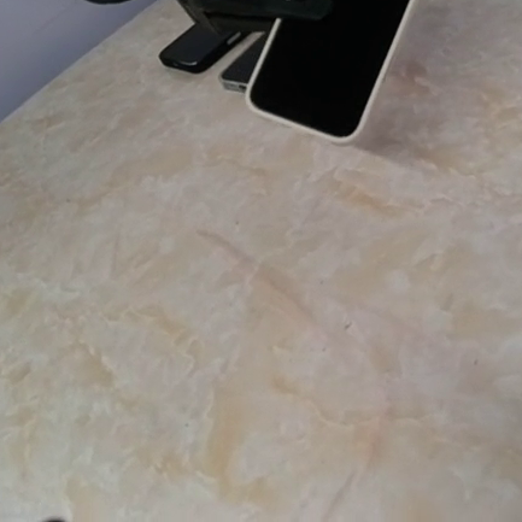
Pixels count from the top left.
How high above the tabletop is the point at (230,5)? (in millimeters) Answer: It's 126 millimeters up.
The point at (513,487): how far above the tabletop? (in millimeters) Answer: It's 0 millimeters up.
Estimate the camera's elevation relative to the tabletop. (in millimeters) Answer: It's 267 millimeters up.
